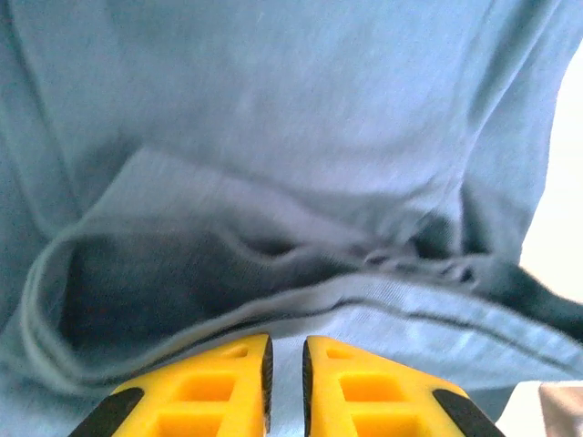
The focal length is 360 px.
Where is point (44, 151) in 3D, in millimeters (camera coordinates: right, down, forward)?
(-52, -15, 77)

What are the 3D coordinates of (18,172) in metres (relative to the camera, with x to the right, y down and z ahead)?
(-0.056, -0.010, 0.075)

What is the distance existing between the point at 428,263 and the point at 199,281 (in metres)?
0.080

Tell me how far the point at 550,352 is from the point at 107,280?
0.146 m

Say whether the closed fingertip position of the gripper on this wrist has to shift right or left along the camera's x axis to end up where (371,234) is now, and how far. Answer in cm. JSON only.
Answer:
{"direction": "right", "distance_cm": 2.7}

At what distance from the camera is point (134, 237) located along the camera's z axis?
77 mm

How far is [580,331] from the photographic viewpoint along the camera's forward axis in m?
0.135

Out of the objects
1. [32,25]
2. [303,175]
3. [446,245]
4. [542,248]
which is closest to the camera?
[32,25]

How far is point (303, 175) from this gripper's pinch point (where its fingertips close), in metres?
0.049

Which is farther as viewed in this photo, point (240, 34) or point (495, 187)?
point (495, 187)

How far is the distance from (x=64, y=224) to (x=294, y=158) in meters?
0.060

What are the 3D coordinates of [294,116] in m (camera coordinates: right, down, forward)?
(0.003, -0.030, 0.101)

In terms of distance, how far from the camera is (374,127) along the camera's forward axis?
11.1 centimetres

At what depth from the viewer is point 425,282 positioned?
0.110m

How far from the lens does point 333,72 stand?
10.3 centimetres

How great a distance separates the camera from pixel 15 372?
0.075 meters

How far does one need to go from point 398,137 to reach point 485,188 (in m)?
0.057

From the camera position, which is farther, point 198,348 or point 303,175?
point 303,175

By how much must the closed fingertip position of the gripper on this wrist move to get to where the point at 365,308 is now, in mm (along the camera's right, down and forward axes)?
(22, -10, 7)

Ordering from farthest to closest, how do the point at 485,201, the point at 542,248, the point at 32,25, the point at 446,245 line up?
the point at 542,248 > the point at 485,201 > the point at 446,245 > the point at 32,25

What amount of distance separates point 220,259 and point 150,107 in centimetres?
4.0

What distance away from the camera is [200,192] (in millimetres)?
83

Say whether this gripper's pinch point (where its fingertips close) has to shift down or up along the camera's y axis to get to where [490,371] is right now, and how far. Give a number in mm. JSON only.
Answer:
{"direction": "down", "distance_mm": 21}

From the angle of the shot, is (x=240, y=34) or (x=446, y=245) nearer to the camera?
(x=240, y=34)

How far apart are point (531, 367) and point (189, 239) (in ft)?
0.426

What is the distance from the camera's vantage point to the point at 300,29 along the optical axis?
0.095 meters

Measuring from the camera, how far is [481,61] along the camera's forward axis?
0.424ft
